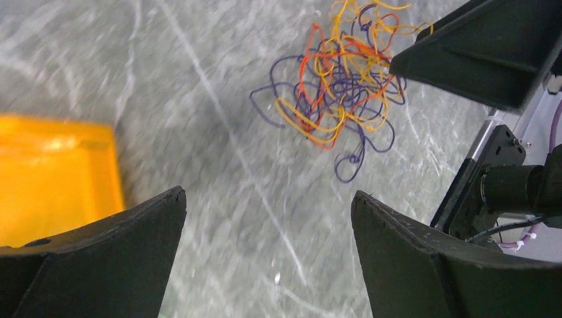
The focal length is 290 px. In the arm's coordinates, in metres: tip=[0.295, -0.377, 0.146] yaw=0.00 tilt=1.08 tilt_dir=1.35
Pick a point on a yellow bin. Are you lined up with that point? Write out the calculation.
Yellow bin: at (61, 192)
Where the gripper would land, going straight down: (222, 197)
Offset right in the image ≈ -0.126 m
Offset up in the image ≈ 0.002 m
Image right, in the arm's axes = (cos(yaw), sin(yaw)) = (cos(0.00), sin(0.00)) = (1.000, 0.000)
Image up, in the arm's axes = (-sin(yaw), cos(yaw)) = (0.000, 1.000)
Move = offset right × image right + offset up × image up = -0.126 × (1.000, 0.000) + 0.002 × (0.000, 1.000) = (-0.126, 0.002) m
New position = tip + move = (0.295, -0.377) + (-0.126, 0.002) = (0.169, -0.375) m
Length of the move = √((-0.126)² + 0.002²) = 0.126 m
Lined up (within 0.02 m)? 0.126 ≥ 0.02, so no
